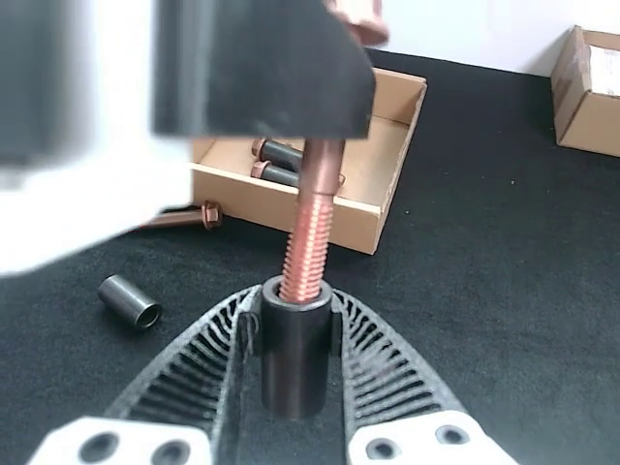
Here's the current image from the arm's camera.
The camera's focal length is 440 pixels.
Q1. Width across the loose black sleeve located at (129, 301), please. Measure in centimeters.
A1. Approximately 1.8 centimeters.

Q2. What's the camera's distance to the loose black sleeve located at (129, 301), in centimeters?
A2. 24.8 centimeters.

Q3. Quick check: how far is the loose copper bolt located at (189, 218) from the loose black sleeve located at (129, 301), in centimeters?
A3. Straight line: 7.4 centimeters.

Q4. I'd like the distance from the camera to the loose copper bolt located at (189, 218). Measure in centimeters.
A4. Roughly 30.1 centimeters.

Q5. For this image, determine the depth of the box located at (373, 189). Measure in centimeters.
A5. Estimated at 33.0 centimeters.

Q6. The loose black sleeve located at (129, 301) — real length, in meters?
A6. My estimate is 0.038 meters.

